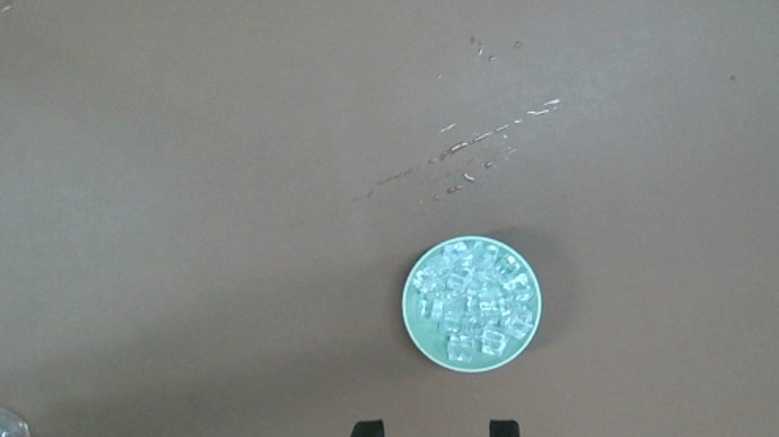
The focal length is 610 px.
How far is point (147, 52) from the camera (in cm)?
61.4
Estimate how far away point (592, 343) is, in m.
0.65
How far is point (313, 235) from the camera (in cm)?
63.5
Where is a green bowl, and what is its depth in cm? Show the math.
Position in the image: (431, 343)
Edges: (402, 304), (542, 304)
Apparent size = 542 - 402 = 140 px
Physical size ≈ 13.8 cm
Distance = focal length * physical size / apparent size = 610 * 13.8 / 140 = 60.1 cm
